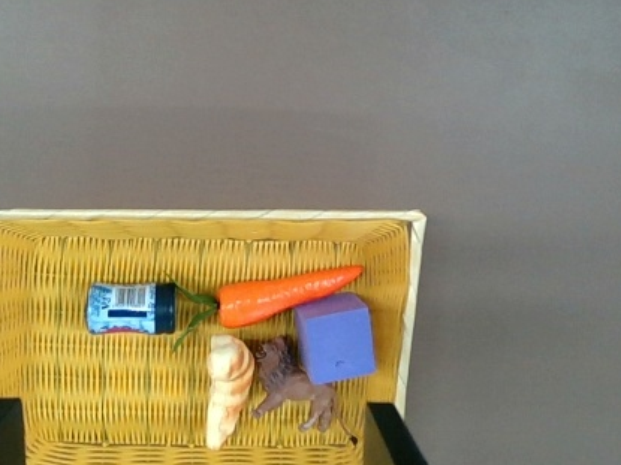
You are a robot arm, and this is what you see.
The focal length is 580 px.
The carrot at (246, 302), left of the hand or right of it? right
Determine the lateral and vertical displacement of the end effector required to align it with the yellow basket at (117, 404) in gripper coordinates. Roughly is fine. left by 11 centimetres; down by 19 centimetres
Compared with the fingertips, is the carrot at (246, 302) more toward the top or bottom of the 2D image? top
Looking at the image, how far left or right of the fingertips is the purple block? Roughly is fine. right by 10 centimetres
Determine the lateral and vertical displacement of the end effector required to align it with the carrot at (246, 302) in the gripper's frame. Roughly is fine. right by 2 centimetres; down by 7 centimetres
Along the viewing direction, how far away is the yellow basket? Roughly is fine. 58 centimetres
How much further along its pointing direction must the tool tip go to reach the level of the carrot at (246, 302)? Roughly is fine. 36 centimetres
